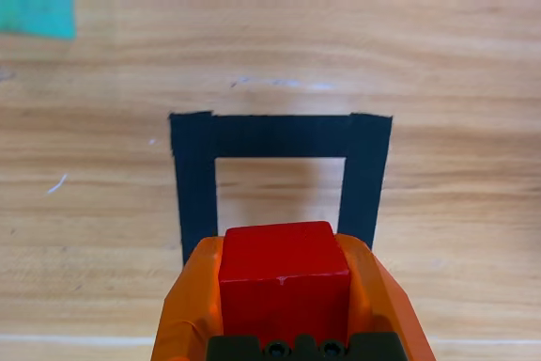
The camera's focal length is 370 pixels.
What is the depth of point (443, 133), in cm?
17.2
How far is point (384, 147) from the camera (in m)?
0.175
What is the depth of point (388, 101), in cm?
16.6
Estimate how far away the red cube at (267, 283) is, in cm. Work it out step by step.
True size ~ 4.0 cm
Edges: (219, 285), (350, 282)
Apparent size = sqrt((350 - 219)**2 + (285 - 282)**2) = 131 px
Depth = focal length * true size / apparent size = 370 * 4.0 / 131 = 11.3 cm
